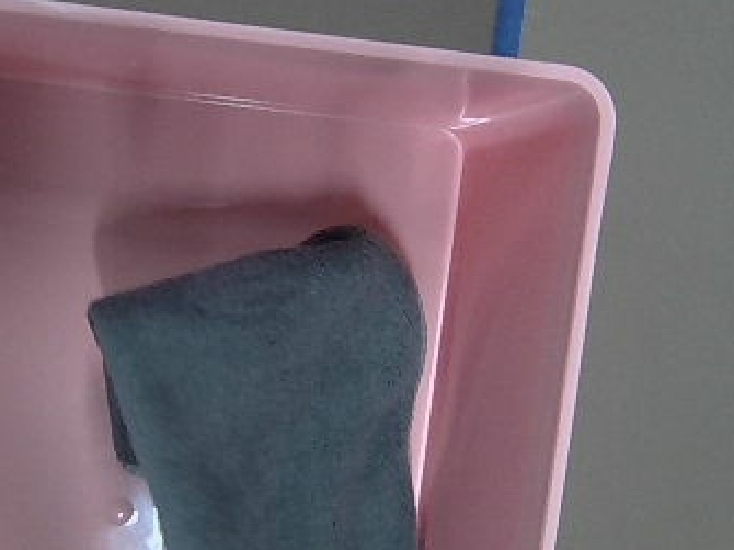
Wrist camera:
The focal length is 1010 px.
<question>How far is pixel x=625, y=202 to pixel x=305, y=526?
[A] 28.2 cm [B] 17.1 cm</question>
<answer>B</answer>
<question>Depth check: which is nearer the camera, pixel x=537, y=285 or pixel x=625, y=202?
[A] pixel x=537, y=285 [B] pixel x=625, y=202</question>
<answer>A</answer>
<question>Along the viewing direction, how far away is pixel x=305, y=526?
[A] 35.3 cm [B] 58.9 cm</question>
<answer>A</answer>
